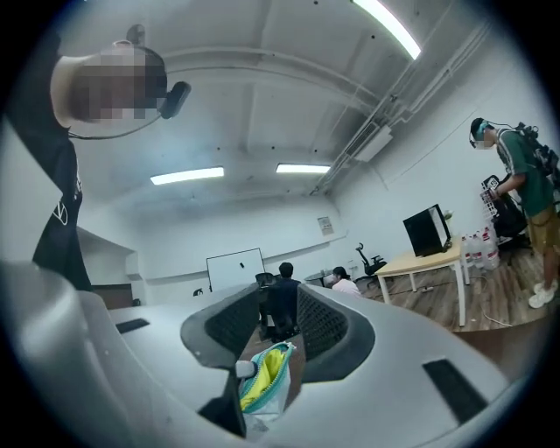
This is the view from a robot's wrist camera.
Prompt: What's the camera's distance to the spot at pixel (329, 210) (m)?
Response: 4.20

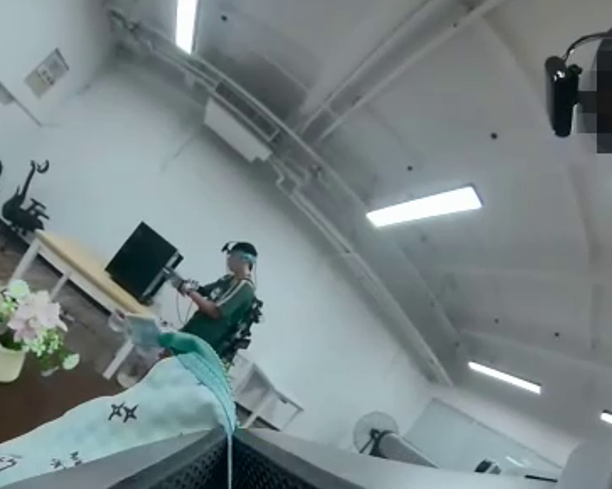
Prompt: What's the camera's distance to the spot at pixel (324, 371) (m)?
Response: 3.85

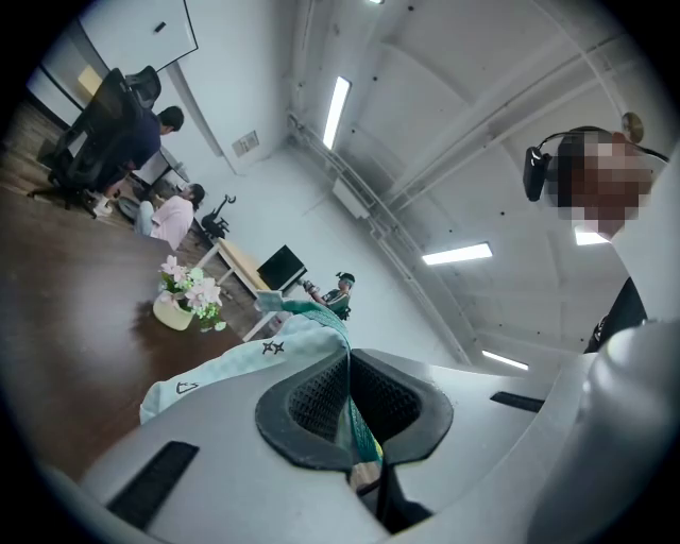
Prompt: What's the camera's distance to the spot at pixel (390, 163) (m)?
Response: 2.51

